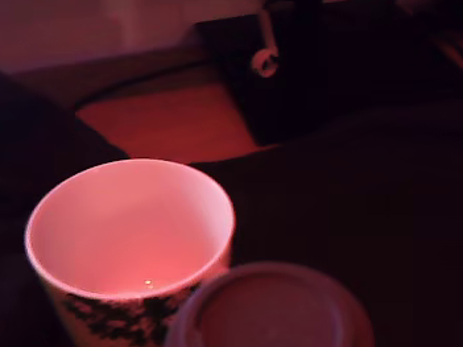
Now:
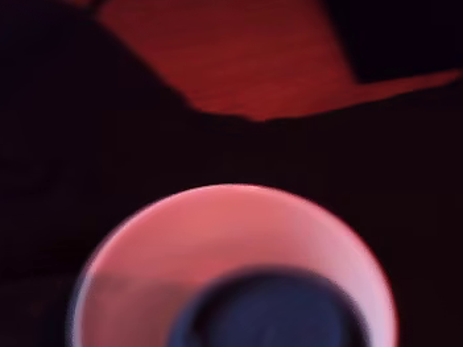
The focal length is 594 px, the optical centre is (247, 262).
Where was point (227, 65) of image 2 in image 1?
[158, 144]
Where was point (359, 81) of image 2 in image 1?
[254, 146]
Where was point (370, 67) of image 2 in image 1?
[261, 137]
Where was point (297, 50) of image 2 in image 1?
[209, 132]
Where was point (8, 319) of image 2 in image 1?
out of view
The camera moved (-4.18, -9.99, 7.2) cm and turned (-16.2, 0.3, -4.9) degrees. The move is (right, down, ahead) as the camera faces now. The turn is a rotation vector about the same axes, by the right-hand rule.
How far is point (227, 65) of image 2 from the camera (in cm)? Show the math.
Match in image 1: (158, 144)
Lens distortion: small
Corrected for the turn = (158, 144) rotated by (16.2, -0.3, 4.9) degrees = (164, -55)
Shift in y = -55 − 65 = -120 px
Pixels from centre = -55 − 262 = -317 px
Depth = (focal length × move down − pixels from centre × move ahead) ÷ shift = (594 × (-9.99) − (-317) × 7.2) ÷ (-120) = (-5934.06 − (-2282.4)) ÷ (-120) = -3651.66 ÷ (-120) = 30.4 cm
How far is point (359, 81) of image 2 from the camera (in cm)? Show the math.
Match in image 1: (254, 146)
Lens distortion: small
Corrected for the turn = (254, 146) rotated by (16.2, -0.3, 4.9) degrees = (270, -43)
Shift in y = -43 − 81 = -124 px
Pixels from centre = -43 − 262 = -305 px
Depth = (focal length × move down − pixels from centre × move ahead) ÷ shift = (594 × (-9.99) − (-305) × 7.2) ÷ (-124) = (-5934.06 − (-2196)) ÷ (-124) = -3738.06 ÷ (-124) = 30.1 cm
